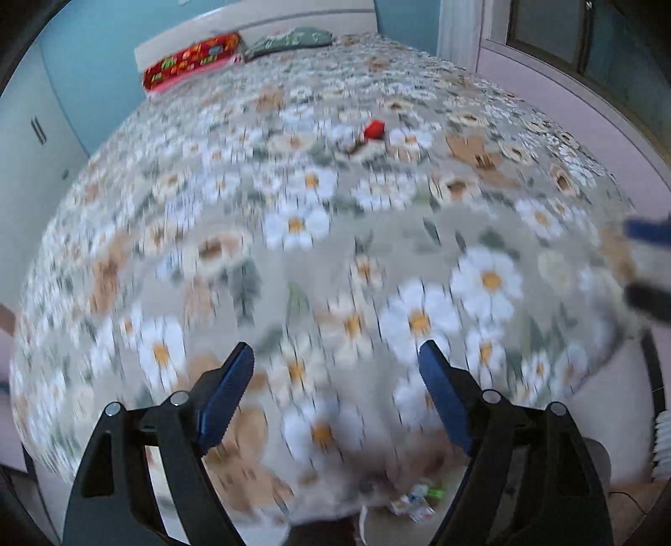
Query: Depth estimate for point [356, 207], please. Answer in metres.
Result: 0.296
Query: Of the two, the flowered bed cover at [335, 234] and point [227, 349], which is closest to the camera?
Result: point [227, 349]
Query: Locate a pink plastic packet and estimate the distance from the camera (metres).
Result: Not in view
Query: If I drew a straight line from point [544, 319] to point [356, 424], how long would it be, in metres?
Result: 0.207
